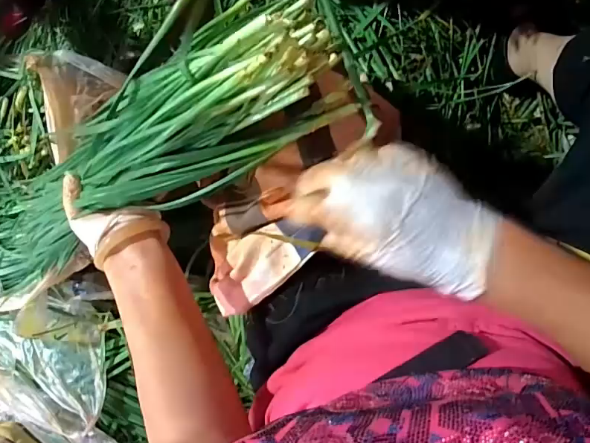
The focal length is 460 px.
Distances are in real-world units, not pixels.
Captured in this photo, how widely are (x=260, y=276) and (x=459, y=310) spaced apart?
0.594ft

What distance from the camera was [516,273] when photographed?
301mm

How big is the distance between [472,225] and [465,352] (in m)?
0.085

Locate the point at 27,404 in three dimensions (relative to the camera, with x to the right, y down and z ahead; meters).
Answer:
(-0.401, 0.293, 0.577)

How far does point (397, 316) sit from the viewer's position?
1.134 ft

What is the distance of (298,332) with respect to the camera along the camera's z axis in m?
0.399

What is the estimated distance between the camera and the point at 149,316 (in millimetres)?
367

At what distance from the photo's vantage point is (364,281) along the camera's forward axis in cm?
42.4

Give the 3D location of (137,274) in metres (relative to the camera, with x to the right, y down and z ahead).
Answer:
(-0.134, 0.047, 0.373)

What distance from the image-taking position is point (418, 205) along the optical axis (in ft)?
0.981

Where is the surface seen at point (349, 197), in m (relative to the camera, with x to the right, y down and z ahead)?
(0.037, -0.016, 0.311)

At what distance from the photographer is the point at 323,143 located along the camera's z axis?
0.407 meters

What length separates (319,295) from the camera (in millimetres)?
418

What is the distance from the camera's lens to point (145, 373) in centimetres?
35.9

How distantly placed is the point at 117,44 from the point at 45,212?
58.3cm

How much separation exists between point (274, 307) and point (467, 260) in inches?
7.91
